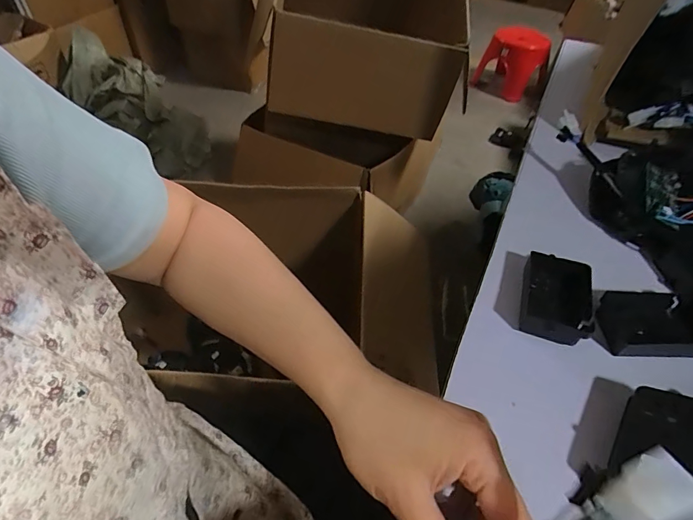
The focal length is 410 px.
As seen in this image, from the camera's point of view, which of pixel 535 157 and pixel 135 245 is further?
pixel 535 157

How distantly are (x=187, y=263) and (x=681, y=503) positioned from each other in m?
0.307

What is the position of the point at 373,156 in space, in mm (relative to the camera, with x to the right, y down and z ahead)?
(86, -331, 1320)

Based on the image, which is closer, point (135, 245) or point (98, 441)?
point (98, 441)

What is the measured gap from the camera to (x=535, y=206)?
0.516 m

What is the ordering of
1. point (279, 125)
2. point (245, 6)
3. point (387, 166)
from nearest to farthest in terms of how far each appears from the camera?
point (387, 166) < point (279, 125) < point (245, 6)

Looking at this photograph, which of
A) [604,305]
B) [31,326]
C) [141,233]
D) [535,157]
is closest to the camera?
[31,326]

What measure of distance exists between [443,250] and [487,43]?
1.693 metres

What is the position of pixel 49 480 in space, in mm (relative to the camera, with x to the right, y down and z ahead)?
(-124, 92, 167)

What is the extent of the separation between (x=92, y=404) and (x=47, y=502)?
0.132ft

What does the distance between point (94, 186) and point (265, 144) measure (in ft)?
3.406

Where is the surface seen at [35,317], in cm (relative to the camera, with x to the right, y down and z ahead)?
(-13.8, 2.5, 17.6)

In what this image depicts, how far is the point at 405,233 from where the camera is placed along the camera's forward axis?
3.088 ft

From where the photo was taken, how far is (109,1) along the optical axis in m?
2.175

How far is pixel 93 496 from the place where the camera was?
185 mm

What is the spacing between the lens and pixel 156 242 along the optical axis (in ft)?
1.091

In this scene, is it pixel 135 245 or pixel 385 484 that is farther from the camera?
pixel 135 245

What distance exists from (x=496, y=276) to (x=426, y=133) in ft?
3.120

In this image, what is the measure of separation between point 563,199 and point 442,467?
422mm

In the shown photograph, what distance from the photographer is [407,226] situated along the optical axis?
0.934 m

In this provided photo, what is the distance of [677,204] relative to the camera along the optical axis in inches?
18.67

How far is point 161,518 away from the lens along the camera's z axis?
22.0cm

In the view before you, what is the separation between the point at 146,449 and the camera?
0.699 ft
